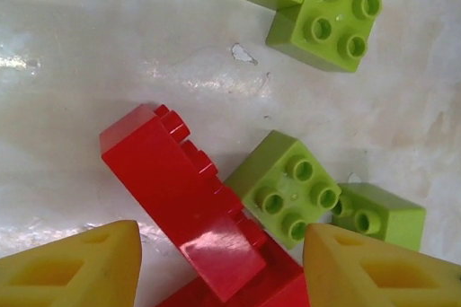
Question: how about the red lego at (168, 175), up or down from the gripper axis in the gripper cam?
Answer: up

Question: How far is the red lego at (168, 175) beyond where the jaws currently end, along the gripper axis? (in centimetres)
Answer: 1.4 cm

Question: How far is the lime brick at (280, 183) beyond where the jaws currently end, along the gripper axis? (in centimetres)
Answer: 3.6 cm

